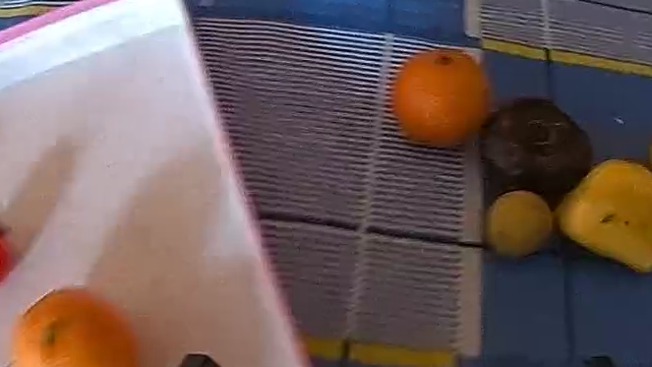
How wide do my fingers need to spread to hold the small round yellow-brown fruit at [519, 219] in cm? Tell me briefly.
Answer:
2.5 centimeters or so.
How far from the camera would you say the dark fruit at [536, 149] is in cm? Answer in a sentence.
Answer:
It's 22.6 centimeters away.
